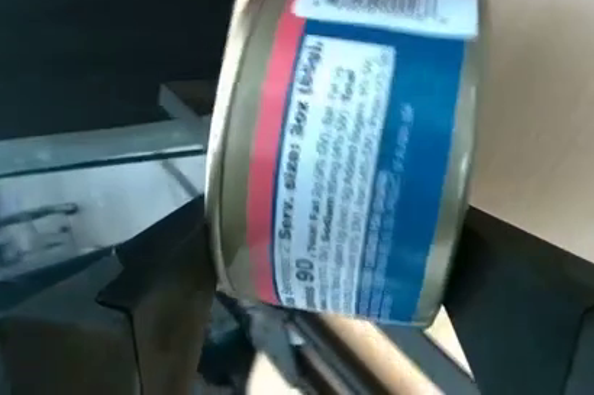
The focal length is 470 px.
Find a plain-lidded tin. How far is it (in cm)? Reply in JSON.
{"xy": [341, 136], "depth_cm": 7.1}
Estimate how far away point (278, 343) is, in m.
0.438
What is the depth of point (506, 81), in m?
0.126
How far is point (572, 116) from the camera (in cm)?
11.5
